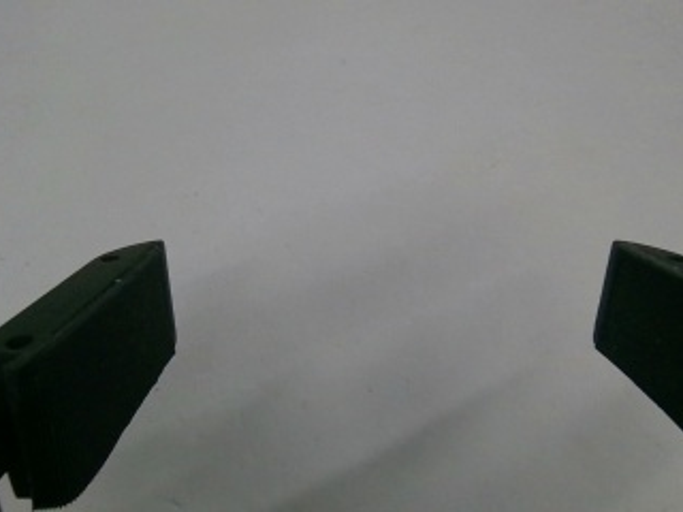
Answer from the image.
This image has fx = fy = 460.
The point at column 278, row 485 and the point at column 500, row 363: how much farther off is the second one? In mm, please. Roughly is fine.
Around 20 mm, I think.
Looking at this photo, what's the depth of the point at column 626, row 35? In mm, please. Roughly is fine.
The point at column 626, row 35 sits about 228 mm away.
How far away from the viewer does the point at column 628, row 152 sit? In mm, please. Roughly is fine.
Estimated at 181 mm.
